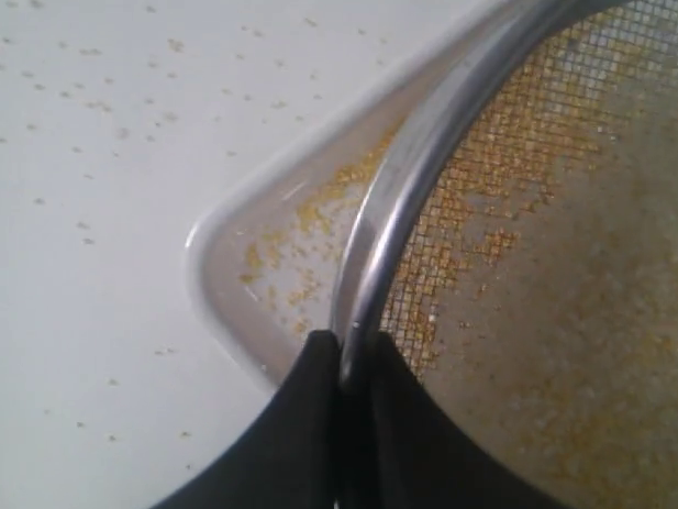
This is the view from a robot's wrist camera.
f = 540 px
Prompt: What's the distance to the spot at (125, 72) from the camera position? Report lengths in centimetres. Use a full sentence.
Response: The range from the camera to the spot at (125, 72) is 17.5 centimetres.

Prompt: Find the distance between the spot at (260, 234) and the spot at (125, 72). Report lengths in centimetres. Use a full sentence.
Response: The spot at (125, 72) lies at a distance from the spot at (260, 234) of about 6.8 centimetres.

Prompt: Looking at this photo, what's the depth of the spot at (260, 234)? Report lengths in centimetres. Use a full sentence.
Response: The spot at (260, 234) sits 18.6 centimetres from the camera.

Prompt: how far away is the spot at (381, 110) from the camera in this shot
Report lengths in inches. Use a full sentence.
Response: The estimated depth of the spot at (381, 110) from the camera is 7.2 inches.

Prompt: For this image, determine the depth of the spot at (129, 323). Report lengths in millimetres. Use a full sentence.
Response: In this image, the depth of the spot at (129, 323) is roughly 186 millimetres.

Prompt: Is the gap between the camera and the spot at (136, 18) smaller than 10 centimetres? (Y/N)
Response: N

